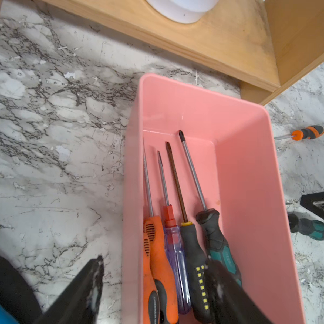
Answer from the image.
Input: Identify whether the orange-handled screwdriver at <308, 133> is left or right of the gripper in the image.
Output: Right.
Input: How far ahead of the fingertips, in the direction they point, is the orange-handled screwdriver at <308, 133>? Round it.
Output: 28 cm.
